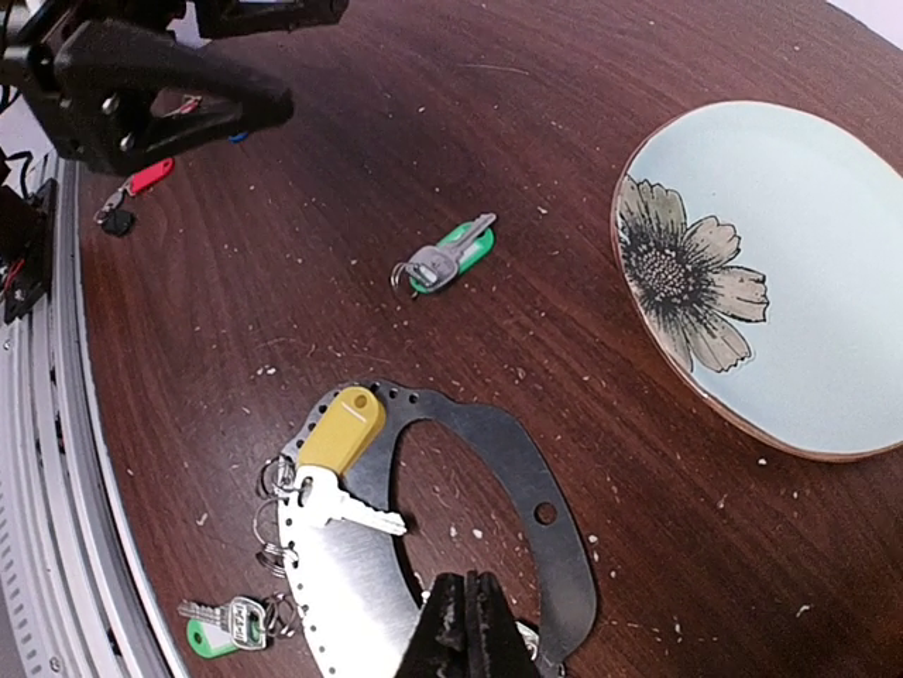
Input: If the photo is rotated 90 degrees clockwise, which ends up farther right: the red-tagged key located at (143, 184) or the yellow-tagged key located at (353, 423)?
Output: The red-tagged key
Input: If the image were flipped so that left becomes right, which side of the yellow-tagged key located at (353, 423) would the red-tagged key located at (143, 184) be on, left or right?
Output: Right
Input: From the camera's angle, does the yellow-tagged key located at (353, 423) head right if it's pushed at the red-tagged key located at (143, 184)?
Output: No
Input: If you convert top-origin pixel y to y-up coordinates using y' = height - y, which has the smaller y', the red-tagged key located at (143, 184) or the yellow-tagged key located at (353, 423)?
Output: The yellow-tagged key
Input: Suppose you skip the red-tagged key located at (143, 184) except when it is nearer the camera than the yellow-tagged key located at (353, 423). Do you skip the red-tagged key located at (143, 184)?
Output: Yes
